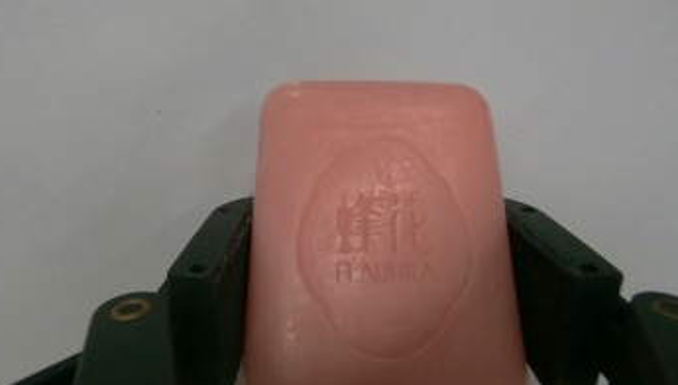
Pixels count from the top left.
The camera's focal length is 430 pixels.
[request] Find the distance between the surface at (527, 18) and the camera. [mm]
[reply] Roughly 142 millimeters.
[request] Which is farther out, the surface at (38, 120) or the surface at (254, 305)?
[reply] My answer is the surface at (38, 120).
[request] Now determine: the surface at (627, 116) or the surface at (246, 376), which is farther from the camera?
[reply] The farther one is the surface at (627, 116).
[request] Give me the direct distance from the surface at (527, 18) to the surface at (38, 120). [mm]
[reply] They're about 155 millimeters apart.
